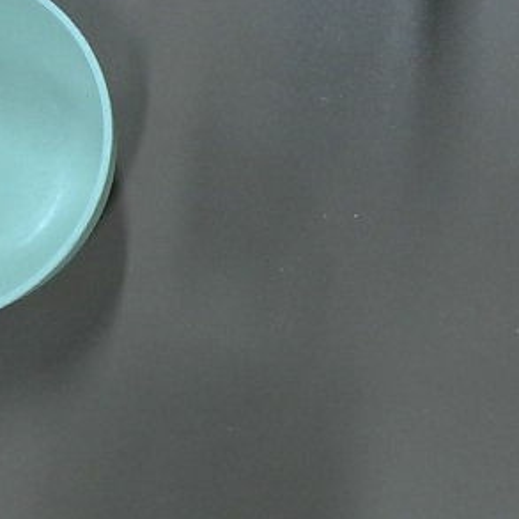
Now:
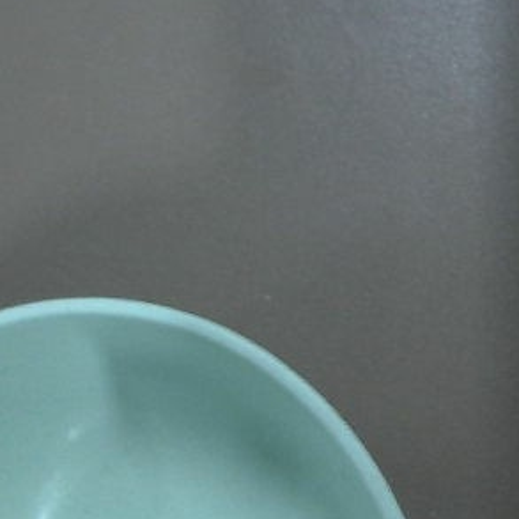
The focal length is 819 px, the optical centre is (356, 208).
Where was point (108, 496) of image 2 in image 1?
out of view
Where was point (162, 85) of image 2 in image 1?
out of view
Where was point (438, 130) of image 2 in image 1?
out of view
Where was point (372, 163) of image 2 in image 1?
out of view
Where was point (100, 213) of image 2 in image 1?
out of view
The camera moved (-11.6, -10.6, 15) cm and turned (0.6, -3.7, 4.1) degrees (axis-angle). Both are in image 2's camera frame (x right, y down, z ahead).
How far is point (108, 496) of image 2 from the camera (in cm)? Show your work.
Same point in image 1: out of view, so can't triangulate
Depth by eye ≈ 20.9 cm
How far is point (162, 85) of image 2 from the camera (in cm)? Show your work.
Same point in image 1: out of view, so can't triangulate
Depth by eye ≈ 23.7 cm
